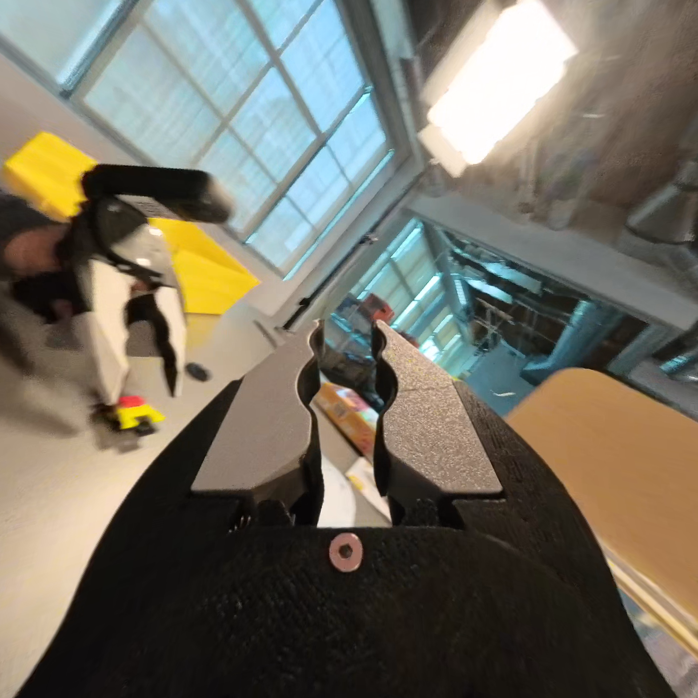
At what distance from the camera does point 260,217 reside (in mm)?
3100

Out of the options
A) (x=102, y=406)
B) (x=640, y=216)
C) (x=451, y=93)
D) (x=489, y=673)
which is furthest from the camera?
(x=640, y=216)

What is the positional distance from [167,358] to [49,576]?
0.162 metres

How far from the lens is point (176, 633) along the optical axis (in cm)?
4.2

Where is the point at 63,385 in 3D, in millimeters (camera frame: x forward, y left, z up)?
(215, 209, -27)

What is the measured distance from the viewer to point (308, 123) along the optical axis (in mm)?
2872

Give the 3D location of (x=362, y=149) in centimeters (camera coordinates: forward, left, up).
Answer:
(338.5, -15.3, 230.5)

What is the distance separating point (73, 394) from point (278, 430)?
229 mm

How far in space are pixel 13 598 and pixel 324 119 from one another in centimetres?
370.9

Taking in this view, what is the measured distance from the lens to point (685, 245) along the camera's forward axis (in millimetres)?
2073

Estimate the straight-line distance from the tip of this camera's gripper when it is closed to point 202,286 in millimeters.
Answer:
388

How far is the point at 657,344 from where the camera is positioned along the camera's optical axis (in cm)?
242.0

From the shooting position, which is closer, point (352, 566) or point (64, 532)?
point (352, 566)

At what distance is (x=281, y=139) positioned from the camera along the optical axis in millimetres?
2806

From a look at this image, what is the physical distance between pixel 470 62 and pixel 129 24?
2393mm

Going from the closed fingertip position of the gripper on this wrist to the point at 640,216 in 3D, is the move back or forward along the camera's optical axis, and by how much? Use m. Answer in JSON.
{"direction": "forward", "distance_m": 1.995}

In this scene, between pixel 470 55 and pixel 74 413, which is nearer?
pixel 74 413

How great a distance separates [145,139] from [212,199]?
2.850 metres

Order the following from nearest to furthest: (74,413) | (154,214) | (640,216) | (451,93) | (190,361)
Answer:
(74,413) < (154,214) < (190,361) < (451,93) < (640,216)

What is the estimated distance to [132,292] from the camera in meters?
0.266

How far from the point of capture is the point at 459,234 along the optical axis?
3301 millimetres

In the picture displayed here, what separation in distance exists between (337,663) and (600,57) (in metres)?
2.610

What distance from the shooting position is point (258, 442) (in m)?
0.075

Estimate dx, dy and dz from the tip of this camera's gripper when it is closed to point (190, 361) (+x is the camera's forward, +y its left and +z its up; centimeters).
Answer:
(21.7, 20.0, -2.9)

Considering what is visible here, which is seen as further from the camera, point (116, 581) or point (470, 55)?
point (470, 55)

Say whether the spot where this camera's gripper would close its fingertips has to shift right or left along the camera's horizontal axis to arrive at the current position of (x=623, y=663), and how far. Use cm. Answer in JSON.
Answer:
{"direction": "right", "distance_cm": 3.9}

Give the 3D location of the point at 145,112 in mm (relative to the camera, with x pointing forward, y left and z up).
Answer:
(2131, 1477, 1718)
